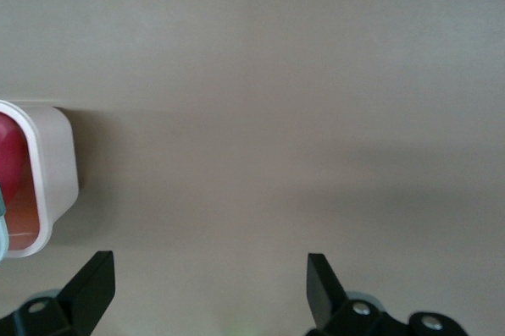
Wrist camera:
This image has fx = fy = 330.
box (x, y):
(58, 167)
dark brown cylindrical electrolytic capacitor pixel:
No dark brown cylindrical electrolytic capacitor in this image
